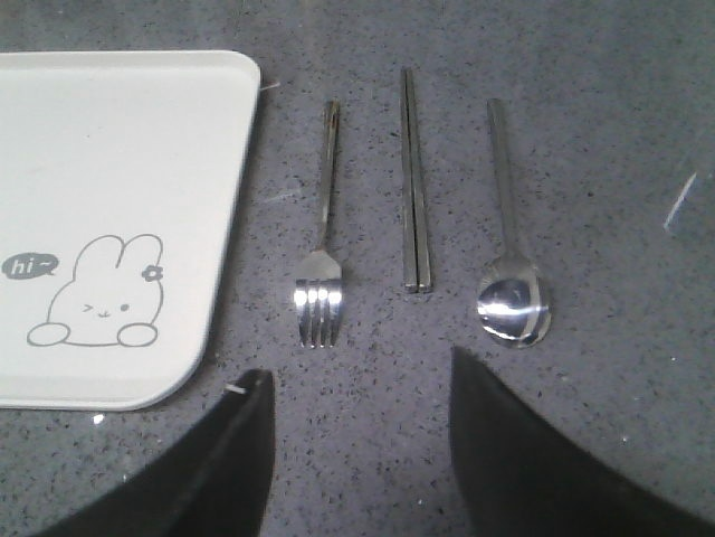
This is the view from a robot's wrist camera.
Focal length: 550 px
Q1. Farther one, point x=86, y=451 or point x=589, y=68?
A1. point x=589, y=68

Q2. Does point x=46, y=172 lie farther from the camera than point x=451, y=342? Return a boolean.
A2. true

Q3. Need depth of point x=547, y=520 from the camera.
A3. around 6.4 centimeters

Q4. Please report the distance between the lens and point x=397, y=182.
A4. around 33.8 centimeters

